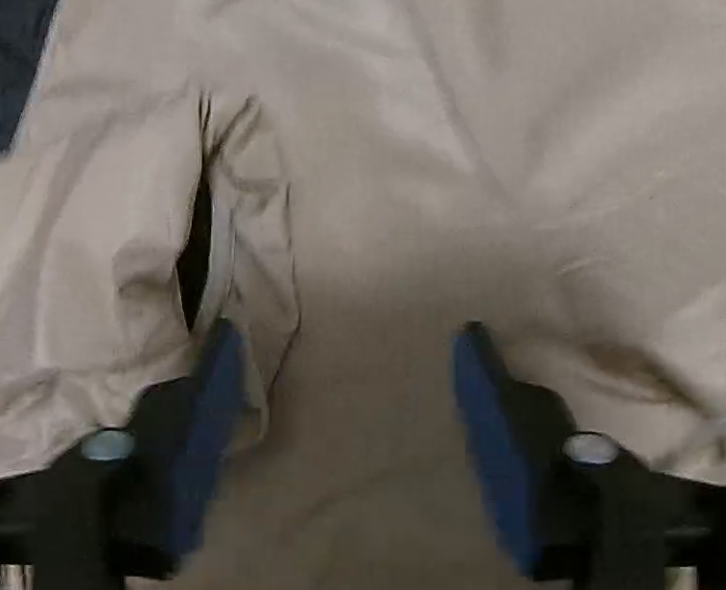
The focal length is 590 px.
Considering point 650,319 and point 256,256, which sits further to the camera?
point 256,256

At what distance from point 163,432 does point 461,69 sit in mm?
121

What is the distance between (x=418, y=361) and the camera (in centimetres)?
13.5

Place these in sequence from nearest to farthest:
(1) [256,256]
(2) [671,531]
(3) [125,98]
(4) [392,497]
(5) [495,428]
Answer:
(2) [671,531] < (5) [495,428] < (4) [392,497] < (1) [256,256] < (3) [125,98]

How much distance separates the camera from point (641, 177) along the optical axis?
0.12 meters

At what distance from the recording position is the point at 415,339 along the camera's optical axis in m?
0.14

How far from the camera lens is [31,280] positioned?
0.18m

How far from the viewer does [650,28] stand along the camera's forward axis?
13.3cm

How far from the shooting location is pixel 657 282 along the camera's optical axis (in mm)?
109

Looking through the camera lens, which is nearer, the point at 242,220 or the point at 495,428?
the point at 495,428

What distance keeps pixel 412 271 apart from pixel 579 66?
0.07 metres

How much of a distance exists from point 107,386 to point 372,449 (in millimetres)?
81

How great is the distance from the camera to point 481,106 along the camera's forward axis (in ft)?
0.48

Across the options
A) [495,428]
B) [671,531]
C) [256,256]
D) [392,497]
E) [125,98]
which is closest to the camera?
[671,531]

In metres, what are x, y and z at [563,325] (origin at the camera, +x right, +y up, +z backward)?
(0.041, -0.007, -0.118)

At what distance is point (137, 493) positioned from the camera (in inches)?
3.03

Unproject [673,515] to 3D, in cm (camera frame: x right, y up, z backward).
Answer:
(4.4, -3.3, -7.2)

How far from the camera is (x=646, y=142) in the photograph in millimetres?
126

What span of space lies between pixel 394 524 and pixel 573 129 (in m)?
0.10

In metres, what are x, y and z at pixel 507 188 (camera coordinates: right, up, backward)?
(0.034, 0.024, -0.134)

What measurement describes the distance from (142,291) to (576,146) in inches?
4.83

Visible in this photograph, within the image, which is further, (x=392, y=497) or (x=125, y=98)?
(x=125, y=98)

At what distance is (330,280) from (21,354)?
0.11m
